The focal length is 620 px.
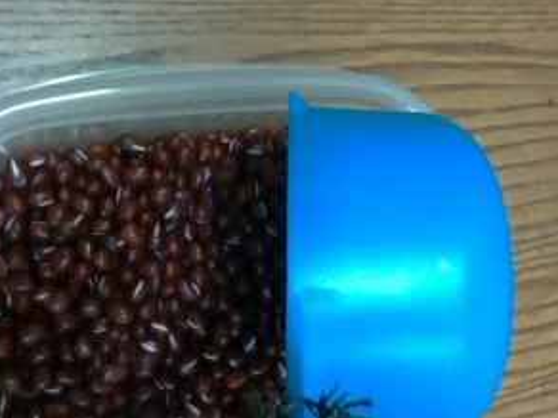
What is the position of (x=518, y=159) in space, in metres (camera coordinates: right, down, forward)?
(0.118, -0.024, 0.299)

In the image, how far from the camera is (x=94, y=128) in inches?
7.18

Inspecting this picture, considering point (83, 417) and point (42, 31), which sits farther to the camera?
point (42, 31)

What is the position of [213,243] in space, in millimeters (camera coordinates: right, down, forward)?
(-20, 10, 191)

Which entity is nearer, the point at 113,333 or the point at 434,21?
the point at 113,333

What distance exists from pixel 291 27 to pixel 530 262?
6.42 inches

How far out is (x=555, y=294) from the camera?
307 mm

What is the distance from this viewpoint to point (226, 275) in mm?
192

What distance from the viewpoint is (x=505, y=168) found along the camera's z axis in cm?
29.6

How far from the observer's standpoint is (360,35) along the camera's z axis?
10.51 inches

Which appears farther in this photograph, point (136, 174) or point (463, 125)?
point (463, 125)

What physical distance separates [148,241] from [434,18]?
0.176 meters

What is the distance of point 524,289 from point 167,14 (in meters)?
0.208

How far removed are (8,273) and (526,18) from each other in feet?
0.854

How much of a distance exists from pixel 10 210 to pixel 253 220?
0.229ft

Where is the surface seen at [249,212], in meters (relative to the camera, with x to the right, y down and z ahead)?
(-0.009, 0.001, 0.195)

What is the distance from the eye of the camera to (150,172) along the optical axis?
18.9cm

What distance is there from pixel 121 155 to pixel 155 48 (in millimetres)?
63

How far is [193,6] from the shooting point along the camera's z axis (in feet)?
0.790

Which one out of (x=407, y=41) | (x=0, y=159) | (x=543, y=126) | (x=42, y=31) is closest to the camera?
(x=0, y=159)

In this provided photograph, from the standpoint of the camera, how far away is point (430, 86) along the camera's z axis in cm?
28.0

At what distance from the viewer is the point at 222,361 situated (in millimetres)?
191

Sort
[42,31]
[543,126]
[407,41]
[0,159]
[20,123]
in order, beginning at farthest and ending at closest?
[543,126]
[407,41]
[42,31]
[0,159]
[20,123]
